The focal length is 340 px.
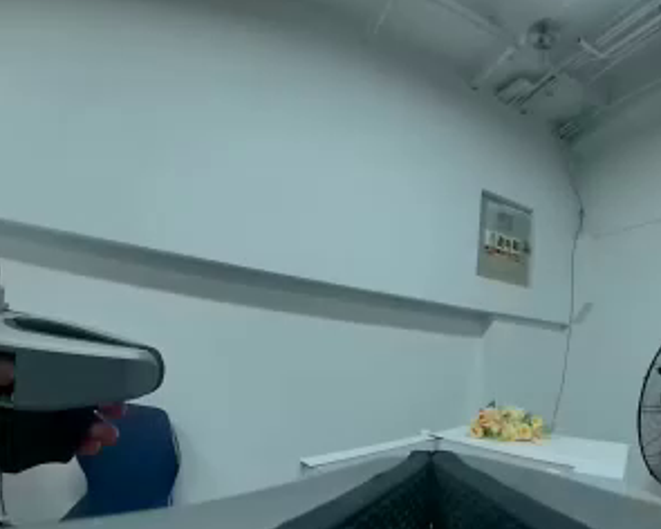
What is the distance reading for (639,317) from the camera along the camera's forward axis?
57.76 inches

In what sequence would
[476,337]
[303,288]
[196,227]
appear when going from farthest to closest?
[476,337] → [303,288] → [196,227]

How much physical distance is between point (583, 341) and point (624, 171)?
1269 millimetres

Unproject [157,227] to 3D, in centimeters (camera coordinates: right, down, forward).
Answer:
(-77.0, -16.5, 151.4)

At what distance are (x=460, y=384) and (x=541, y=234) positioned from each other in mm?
1173

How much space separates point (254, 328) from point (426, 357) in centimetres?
94.8

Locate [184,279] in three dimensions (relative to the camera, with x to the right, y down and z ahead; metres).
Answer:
(-0.692, 0.064, 1.631)

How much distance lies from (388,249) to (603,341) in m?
1.556

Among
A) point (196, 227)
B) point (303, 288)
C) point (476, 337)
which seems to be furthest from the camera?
point (476, 337)

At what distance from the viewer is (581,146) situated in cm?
214.4

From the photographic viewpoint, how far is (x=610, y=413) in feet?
4.903

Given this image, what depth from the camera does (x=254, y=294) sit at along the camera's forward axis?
168.7cm

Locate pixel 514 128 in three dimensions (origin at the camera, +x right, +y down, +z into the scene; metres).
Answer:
(1.267, -1.012, 2.102)

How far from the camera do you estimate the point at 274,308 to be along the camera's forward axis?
169.9cm

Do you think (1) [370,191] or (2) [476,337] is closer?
(1) [370,191]

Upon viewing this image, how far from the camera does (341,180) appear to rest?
5.684 feet

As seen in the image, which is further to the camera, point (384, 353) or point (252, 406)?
point (384, 353)

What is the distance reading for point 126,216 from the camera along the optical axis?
1.494 meters

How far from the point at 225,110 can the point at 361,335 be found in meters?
1.328

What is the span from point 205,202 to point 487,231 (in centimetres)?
156.5

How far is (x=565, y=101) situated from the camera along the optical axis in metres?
1.972

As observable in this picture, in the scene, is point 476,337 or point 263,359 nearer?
point 263,359

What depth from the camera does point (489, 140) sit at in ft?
6.632
